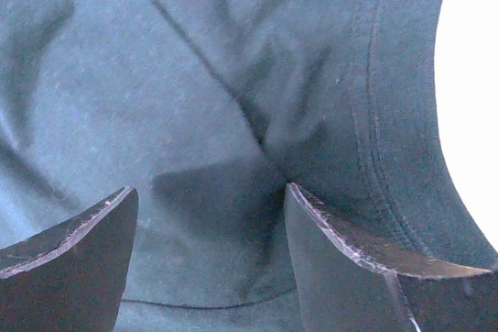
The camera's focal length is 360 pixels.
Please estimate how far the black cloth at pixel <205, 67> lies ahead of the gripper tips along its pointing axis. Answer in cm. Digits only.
4
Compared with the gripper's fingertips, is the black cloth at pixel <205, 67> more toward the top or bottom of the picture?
top
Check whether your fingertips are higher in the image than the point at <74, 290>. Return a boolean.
true
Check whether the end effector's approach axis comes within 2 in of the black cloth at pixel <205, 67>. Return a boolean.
true
